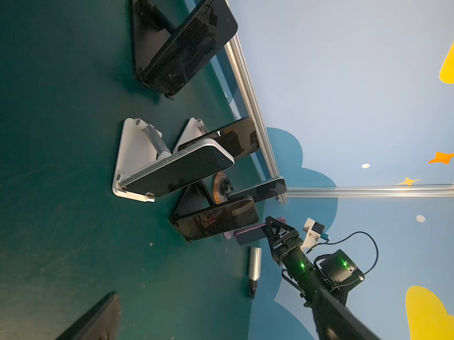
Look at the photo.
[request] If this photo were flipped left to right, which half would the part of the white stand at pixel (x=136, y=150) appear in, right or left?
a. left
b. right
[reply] b. right
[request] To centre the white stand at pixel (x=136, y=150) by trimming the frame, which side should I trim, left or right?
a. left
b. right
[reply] b. right
